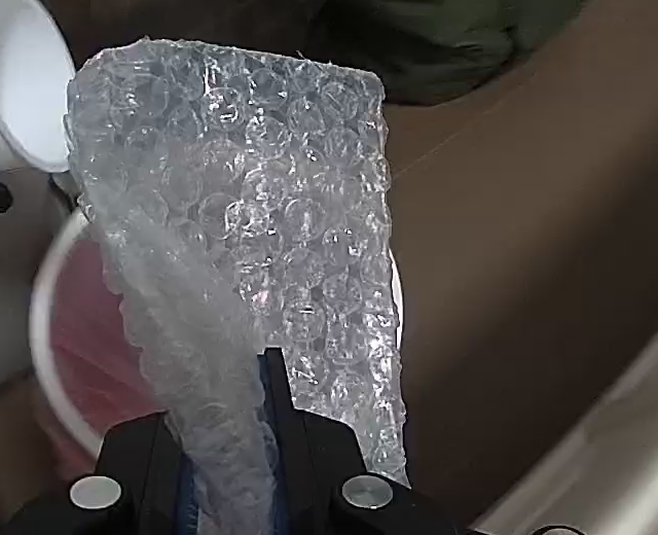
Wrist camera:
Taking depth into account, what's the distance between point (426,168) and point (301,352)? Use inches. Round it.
About 27 in.
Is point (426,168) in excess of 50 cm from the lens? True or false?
True.
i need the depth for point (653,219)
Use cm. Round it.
About 82 cm.
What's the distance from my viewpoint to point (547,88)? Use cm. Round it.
About 90 cm.
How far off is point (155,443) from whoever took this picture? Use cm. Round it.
About 9 cm.
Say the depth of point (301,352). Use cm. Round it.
About 16 cm.
